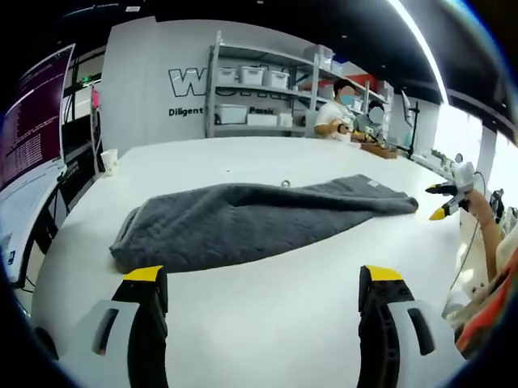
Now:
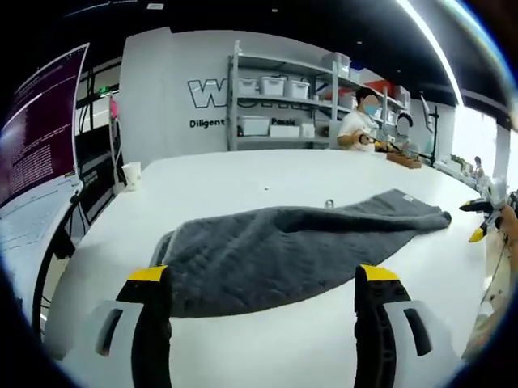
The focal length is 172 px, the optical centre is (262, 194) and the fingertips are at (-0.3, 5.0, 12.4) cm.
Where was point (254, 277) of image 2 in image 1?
[198, 241]
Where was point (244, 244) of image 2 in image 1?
[193, 213]
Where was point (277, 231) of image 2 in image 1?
[227, 205]
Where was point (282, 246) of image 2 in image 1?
[229, 218]
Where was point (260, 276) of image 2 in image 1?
[203, 241]
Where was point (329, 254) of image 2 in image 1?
[272, 226]
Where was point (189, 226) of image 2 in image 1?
[152, 201]
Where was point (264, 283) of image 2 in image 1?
[206, 246]
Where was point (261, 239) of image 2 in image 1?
[211, 211]
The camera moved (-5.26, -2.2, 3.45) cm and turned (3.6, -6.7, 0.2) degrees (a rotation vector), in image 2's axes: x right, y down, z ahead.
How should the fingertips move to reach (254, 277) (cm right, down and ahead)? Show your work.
Same point in image 1: (198, 241)
Lens distortion: too large to triangulate
Depth by eye: about 19.3 cm
Right of the camera: about -1.0 cm
Down from the camera: about 10.3 cm
From the fingertips = (right, down, depth) - fingertips = (-1.0, 10.3, 19.3) - (-0.3, 5.0, 12.4) = (-0.7, 5.3, 6.9) cm
Between the fingers? no
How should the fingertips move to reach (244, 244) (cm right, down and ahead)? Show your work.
Same point in image 1: (193, 213)
Lens distortion: too large to triangulate
Depth by eye: about 24.7 cm
Right of the camera: about -2.7 cm
Down from the camera: about 7.5 cm
From the fingertips = (right, down, depth) - fingertips = (-2.7, 7.5, 24.7) - (-0.3, 5.0, 12.4) = (-2.4, 2.5, 12.3) cm
Between the fingers? no
